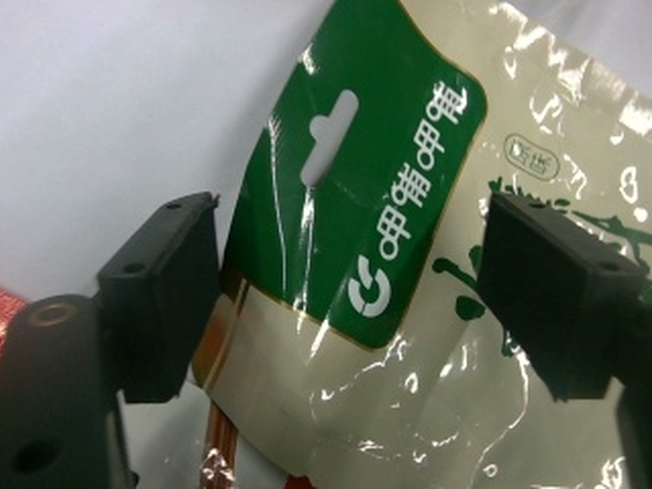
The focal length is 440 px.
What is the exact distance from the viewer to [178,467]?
9.8cm

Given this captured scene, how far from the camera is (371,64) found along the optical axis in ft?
0.323

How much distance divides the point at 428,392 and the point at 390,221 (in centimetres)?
4.0

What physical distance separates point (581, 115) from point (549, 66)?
18mm

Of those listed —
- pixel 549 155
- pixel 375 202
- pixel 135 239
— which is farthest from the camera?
pixel 549 155

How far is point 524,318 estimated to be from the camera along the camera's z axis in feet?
0.279

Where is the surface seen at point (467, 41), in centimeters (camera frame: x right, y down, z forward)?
(3.8, -5.4, 11.8)

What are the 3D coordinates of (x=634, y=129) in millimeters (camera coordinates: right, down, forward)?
(91, -34, 129)

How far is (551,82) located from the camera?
13.0 cm

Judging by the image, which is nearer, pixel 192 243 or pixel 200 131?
pixel 192 243

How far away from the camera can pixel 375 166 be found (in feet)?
0.326

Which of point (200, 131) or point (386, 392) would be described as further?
point (200, 131)

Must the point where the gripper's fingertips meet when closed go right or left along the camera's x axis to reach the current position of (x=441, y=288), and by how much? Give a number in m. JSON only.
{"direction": "right", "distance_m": 0.023}

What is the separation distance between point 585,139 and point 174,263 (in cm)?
11.7

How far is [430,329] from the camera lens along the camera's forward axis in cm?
10.3

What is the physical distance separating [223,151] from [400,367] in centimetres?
7.1

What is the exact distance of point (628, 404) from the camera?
6.6cm

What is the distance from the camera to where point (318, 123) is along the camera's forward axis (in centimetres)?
9.3

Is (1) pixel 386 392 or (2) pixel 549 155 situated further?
(2) pixel 549 155

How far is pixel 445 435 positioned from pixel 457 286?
0.112 feet

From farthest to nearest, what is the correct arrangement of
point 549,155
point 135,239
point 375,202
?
point 549,155 → point 375,202 → point 135,239

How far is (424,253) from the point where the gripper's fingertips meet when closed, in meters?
0.021

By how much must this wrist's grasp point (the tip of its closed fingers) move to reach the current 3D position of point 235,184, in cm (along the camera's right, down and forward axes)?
(-2.8, -1.1, 0.8)

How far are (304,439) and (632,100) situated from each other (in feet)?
0.447

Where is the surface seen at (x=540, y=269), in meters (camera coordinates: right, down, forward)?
(0.039, 0.005, 0.080)

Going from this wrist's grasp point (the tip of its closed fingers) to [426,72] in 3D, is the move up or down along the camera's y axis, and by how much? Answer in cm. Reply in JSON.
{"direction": "up", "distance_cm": 3.7}

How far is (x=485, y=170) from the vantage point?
4.54 inches
